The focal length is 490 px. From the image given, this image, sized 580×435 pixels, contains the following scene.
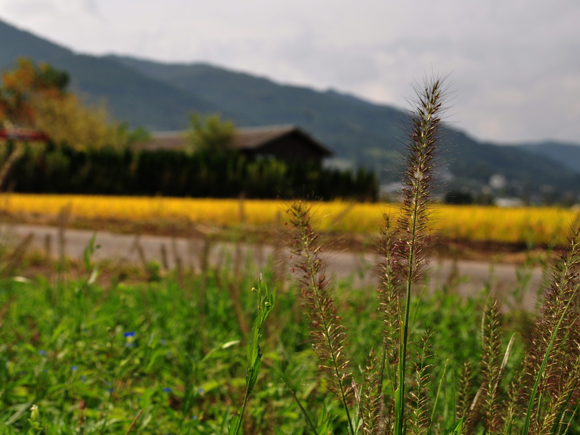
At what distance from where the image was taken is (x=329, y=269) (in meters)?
5.87

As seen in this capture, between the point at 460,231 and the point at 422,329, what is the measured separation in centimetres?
753

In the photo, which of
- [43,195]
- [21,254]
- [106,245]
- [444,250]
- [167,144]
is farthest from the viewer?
[167,144]

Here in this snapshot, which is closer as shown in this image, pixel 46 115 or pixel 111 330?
pixel 111 330

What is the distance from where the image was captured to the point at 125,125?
64798 millimetres

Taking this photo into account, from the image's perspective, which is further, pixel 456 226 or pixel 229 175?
pixel 229 175

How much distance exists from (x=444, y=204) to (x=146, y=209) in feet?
41.6

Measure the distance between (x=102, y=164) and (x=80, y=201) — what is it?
8.70 meters

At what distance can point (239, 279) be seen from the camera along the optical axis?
346cm

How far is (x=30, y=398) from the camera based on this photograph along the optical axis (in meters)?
2.00

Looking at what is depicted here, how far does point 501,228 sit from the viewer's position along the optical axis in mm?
10071

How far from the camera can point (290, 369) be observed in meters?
2.40

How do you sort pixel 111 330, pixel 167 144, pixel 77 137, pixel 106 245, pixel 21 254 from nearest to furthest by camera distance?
pixel 111 330, pixel 21 254, pixel 106 245, pixel 77 137, pixel 167 144

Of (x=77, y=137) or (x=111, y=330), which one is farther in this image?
(x=77, y=137)

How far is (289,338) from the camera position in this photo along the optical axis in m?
3.02

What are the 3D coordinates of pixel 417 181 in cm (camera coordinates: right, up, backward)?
(21, 6, -83)

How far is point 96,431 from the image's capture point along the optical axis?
157 centimetres

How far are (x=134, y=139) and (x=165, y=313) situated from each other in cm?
6774

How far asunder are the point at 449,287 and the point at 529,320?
2.03 m

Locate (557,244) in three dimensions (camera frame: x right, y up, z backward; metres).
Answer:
(0.55, -0.06, -1.04)

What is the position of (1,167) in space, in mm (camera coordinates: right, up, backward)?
(-1526, 262, -2583)

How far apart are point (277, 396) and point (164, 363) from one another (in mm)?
664

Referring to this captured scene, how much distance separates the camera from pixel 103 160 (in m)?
23.2
